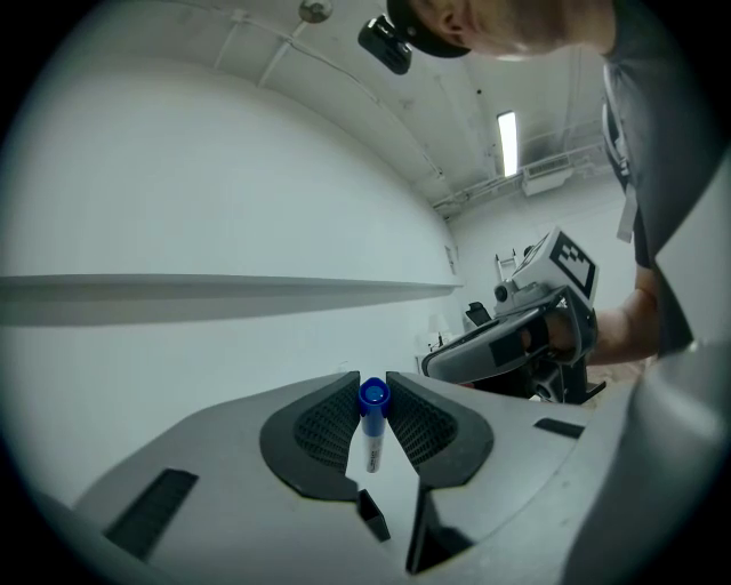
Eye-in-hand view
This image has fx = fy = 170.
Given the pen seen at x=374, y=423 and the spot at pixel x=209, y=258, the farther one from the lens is the spot at pixel x=209, y=258.
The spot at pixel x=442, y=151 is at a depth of 181.3 cm.
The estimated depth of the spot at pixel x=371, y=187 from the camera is 133.6 cm.
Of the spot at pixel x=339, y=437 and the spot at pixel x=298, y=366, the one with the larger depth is the spot at pixel x=298, y=366.
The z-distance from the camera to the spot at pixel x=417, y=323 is 166.9 cm.
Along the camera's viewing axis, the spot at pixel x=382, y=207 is 138.1 cm out.
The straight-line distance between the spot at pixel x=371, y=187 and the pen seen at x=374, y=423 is 156.9 cm.
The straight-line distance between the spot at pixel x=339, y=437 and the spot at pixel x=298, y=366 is 74.4 cm.
